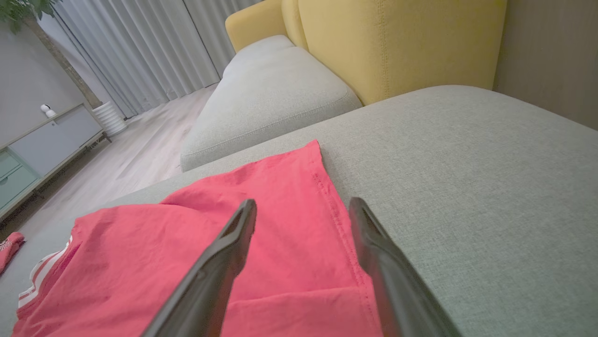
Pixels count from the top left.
**How far is the spot at (111, 11) from me, looking through this camera? Round it.**
284 centimeters

**depth of the spot at (461, 56)
Round it.**
50 centimeters

**Which has more distance from the camera: the spot at (195, 113) or the spot at (499, 171)?**
the spot at (195, 113)

**The spot at (103, 51) and the spot at (388, 131): which is further from the camera?**
the spot at (103, 51)

**What's the depth of the spot at (185, 197) in this frame? Round it.**
31 centimeters

